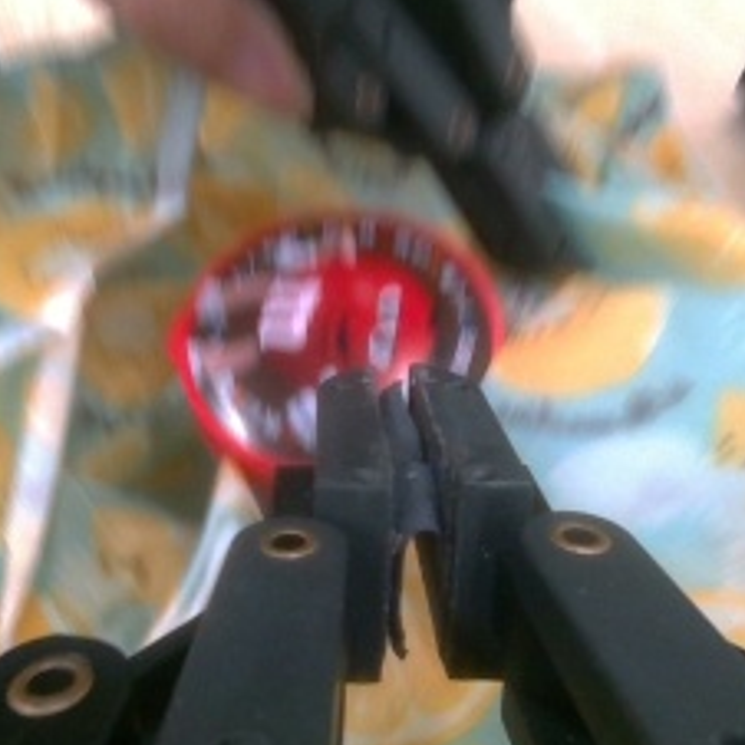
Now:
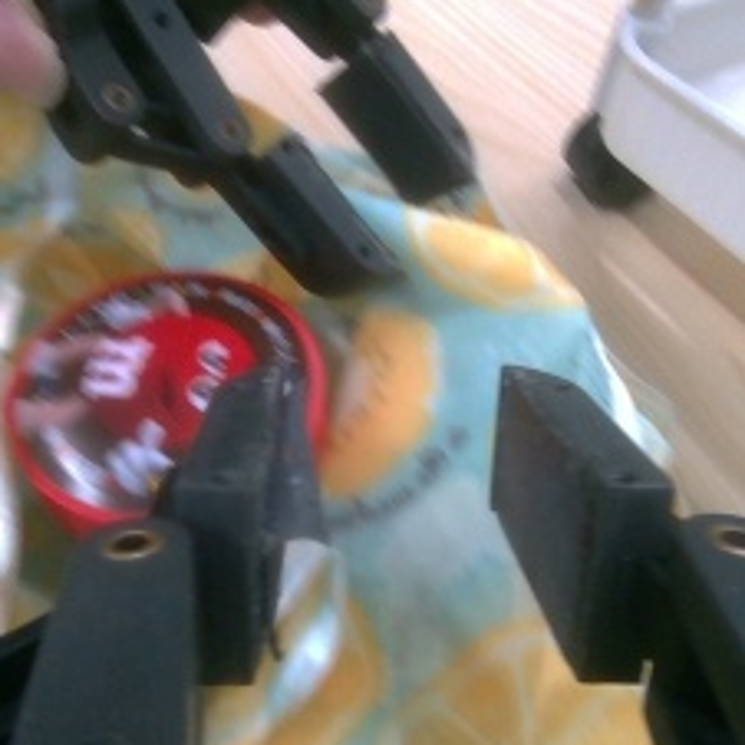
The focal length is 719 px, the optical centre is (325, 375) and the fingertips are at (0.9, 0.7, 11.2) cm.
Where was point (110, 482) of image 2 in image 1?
[287, 433]
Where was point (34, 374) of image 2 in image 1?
[202, 318]
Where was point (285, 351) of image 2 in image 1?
[465, 298]
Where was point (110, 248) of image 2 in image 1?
[265, 182]
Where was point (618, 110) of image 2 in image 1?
out of view
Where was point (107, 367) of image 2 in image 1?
[279, 312]
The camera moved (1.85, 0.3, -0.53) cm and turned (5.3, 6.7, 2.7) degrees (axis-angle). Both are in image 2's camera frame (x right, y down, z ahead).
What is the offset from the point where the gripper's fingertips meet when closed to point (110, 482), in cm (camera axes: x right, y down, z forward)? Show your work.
In image 1: (287, 433)
Lens distortion: small
With the camera's turn undone = (287, 433) rotated by (-5.3, -6.7, -2.7) degrees = (205, 506)
Parallax in x = 205 - 110 = 95 px
Pixels from centre = 205 - 325 = -120 px
Depth = (focal length * move right - pixels from centre * move ahead) / parallax = (719 * 1.85 - (-120) * (-0.53)) / 95 = (1330.15 - 63.6) / 95 = 1266.55 / 95 = 13.3 cm
Right of the camera = (x - centre x) * depth / focal length = (110 - 325) * 13.3 / 719 = -4.0 cm
Down from the camera = (y - centre y) * depth / focal length = (482 - 375) * 13.3 / 719 = 2.0 cm
From the fingertips = (right, down, depth) - fingertips = (-4.0, 2.0, 13.3) - (0.9, 0.7, 11.2) = (-4.9, 1.3, 2.1) cm
Would the fingertips close on that exact spot? no
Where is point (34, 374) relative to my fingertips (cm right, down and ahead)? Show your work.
In image 1: (202, 318)
Lens distortion: small
With the camera's turn undone = (202, 318) rotated by (-5.3, -6.7, -2.7) degrees = (113, 392)
Parallax in x = 113 - 34 = 79 px
Pixels from centre = 113 - 325 = -212 px
Depth = (focal length * move right - pixels from centre * move ahead) / parallax = (719 * 1.85 - (-212) * (-0.53)) / 79 = (1330.15 - 112.36) / 79 = 1217.79 / 79 = 15.4 cm
Right of the camera = (x - centre x) * depth / focal length = (34 - 325) * 15.4 / 719 = -6.2 cm
Down from the camera = (y - centre y) * depth / focal length = (374 - 375) * 15.4 / 719 = 0.0 cm
From the fingertips = (right, down, depth) - fingertips = (-6.2, 0.0, 15.4) - (0.9, 0.7, 11.2) = (-7.1, -0.7, 4.2) cm
Would the fingertips close on that exact spot? no
